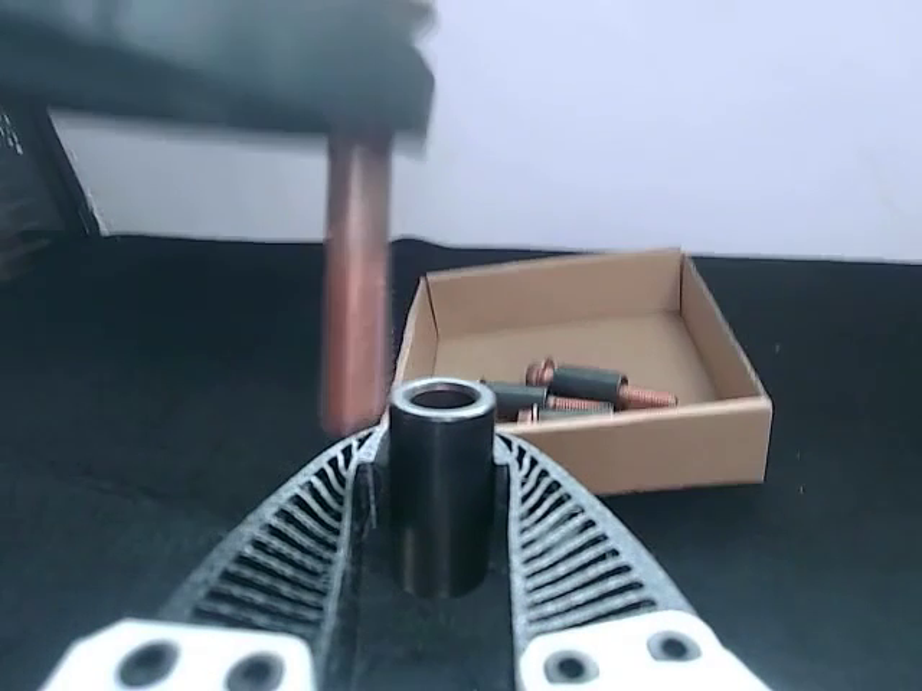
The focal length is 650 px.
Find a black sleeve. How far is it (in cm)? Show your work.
Pixel: (441, 481)
Opposite edges: (442, 377), (442, 598)
Span in the image = 598 − 377 = 221 px
True span ≈ 4.1 cm
Depth = focal length × true span / span in the image = 650 × 4.1 / 221 = 12.1 cm
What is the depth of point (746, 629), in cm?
21.8
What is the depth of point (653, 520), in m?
0.263
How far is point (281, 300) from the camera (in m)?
0.482
